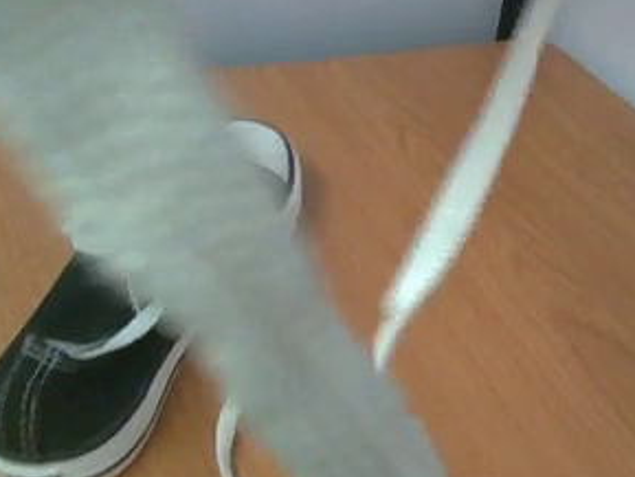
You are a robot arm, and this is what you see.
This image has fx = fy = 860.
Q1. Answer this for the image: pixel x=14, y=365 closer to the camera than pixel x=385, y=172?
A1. yep

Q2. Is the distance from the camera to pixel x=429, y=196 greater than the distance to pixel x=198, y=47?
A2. nope

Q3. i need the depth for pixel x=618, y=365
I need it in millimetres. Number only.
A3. 434

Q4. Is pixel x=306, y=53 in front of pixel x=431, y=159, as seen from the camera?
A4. nope

